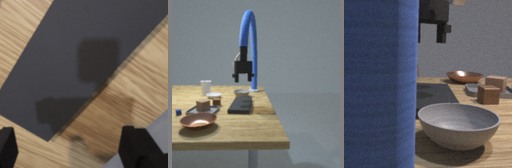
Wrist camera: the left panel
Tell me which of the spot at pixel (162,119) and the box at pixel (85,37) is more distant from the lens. The spot at pixel (162,119), it's more distant.
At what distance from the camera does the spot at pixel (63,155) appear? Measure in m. The spot at pixel (63,155) sits about 0.292 metres away.
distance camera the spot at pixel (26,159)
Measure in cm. The spot at pixel (26,159) sits about 29.0 centimetres away.
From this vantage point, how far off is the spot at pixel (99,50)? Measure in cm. About 20.3 centimetres from the camera.
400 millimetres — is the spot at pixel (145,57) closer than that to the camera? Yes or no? Yes.
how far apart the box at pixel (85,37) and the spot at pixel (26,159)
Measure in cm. Best guess: 24.8 centimetres.
